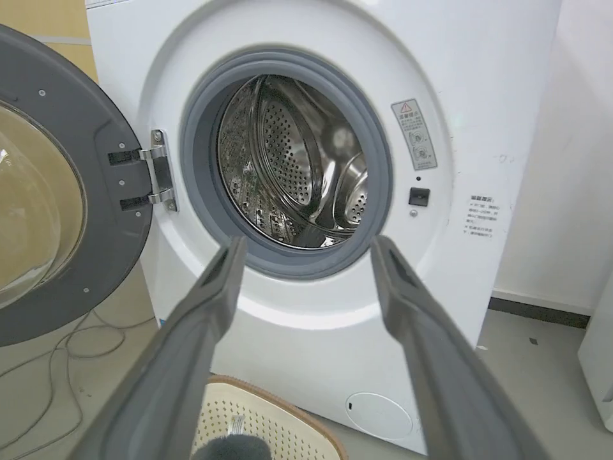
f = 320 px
* **depth order the surface at <542, 299> vs the surface at <52, 136> - farther:** the surface at <542, 299>
* **distance the surface at <106, 370> to the surface at <542, 299>:** 114 cm
* **3D dist the surface at <52, 136> to the surface at <604, 227>:** 110 cm
* **the surface at <548, 289> ↔ the surface at <548, 397> distance:** 29 cm
* **range to the surface at <155, 182>:** 51 cm
